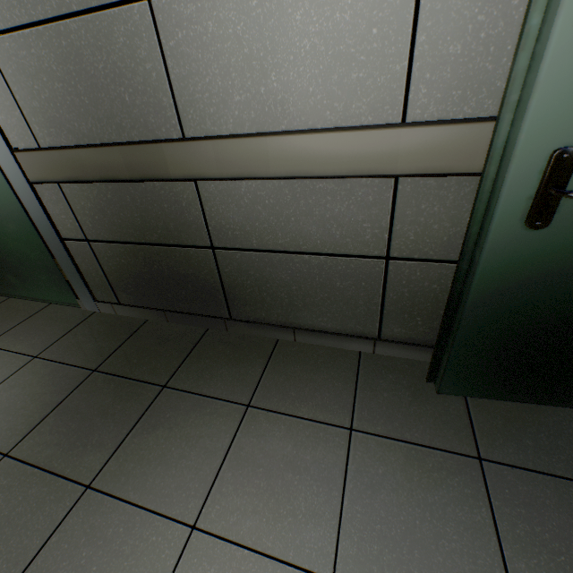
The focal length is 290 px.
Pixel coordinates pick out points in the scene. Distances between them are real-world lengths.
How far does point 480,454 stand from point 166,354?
1666mm

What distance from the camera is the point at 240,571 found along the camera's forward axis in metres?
0.92

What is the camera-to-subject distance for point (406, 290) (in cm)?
138

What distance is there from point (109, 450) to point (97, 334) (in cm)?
96

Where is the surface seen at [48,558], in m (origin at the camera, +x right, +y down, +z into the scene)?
(-0.82, 0.94, 0.99)

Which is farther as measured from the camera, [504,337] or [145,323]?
[145,323]

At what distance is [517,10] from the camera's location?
0.80 metres

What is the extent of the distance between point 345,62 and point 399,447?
1.48 metres

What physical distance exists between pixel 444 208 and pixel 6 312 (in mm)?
3188

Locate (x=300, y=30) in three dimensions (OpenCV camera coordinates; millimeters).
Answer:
(47, -861, 965)

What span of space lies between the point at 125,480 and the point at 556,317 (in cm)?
177

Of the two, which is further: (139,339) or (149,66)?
(139,339)

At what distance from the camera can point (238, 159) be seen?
1216mm

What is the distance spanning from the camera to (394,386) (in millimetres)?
1443

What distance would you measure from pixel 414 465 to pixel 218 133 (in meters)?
1.59

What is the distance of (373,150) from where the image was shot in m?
1.05

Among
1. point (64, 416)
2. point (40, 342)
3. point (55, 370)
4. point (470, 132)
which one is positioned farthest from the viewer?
point (40, 342)

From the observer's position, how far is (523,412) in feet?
4.18

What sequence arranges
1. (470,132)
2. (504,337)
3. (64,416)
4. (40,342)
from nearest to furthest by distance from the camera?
(470,132) → (504,337) → (64,416) → (40,342)

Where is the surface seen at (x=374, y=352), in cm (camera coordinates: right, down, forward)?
(50, 37, 163)

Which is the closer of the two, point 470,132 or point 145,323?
point 470,132

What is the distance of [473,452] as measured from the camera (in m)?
1.16

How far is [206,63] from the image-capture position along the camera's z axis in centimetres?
110
